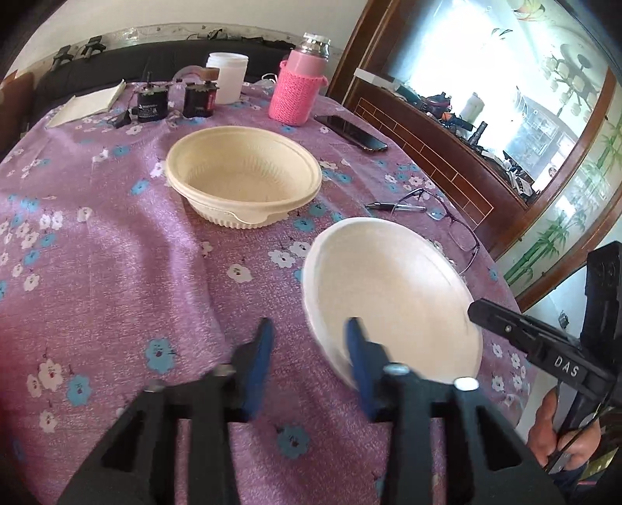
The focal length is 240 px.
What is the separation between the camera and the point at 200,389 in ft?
0.21

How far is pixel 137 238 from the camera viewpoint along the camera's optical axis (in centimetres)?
15.8

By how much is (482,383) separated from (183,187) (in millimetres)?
337

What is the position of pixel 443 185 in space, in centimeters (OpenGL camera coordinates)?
(57.5, 32.4, -87.2)

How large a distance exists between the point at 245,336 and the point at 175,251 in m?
0.09

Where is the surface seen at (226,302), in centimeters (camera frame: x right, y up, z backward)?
(-5.9, -2.9, -16.2)

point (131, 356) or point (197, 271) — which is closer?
point (131, 356)

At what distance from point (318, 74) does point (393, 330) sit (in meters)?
0.41

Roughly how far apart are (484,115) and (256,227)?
1.25 meters

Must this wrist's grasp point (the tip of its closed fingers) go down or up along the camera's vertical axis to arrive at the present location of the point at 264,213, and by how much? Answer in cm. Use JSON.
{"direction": "up", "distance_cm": 6.9}

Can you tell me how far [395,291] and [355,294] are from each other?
42mm

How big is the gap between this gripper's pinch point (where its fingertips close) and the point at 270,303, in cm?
5.2

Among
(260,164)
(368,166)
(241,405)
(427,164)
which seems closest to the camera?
(241,405)

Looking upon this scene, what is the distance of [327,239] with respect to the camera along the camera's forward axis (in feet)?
0.51

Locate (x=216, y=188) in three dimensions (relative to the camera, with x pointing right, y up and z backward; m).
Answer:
(-0.096, 0.075, -0.224)

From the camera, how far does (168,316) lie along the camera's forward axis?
138 mm

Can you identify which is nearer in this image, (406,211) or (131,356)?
(131,356)

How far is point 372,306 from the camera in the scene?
17.7 centimetres

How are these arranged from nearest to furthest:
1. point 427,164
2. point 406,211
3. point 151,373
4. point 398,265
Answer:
point 151,373, point 398,265, point 406,211, point 427,164

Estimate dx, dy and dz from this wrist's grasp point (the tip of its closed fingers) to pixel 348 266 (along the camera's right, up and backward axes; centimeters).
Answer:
(2.9, 3.1, -4.5)

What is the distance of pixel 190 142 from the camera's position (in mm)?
192

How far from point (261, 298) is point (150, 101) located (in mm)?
368

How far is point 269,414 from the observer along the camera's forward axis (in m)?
0.12

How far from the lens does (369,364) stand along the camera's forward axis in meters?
0.08

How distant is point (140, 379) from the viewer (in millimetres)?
106

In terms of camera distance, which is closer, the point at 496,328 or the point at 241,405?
the point at 241,405

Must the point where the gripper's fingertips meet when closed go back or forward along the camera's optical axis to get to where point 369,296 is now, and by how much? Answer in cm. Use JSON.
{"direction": "forward", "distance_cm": 4.9}
